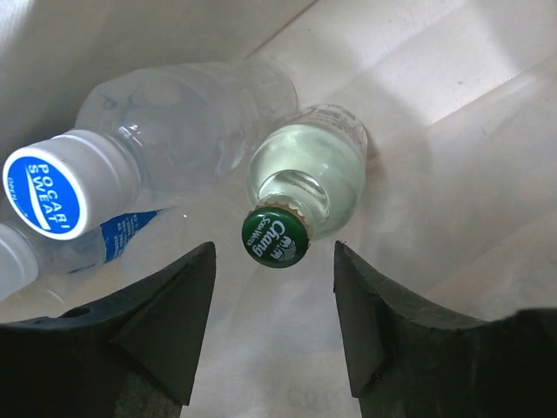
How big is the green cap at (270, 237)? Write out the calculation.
Actual size ≈ 2.7 cm
Opposite edges: (242, 237), (308, 237)
Apparent size = 308 − 242 = 66 px
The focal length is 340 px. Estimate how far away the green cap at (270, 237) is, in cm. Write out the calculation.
Depth = focal length × actual size ÷ apparent size = 340 × 2.7 ÷ 66 = 13.9 cm
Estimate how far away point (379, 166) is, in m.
0.271
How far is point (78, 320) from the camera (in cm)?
6.6
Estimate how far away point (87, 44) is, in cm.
13.2
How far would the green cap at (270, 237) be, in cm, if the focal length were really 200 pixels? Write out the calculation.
Depth = focal length × actual size ÷ apparent size = 200 × 2.7 ÷ 66 = 8.2 cm
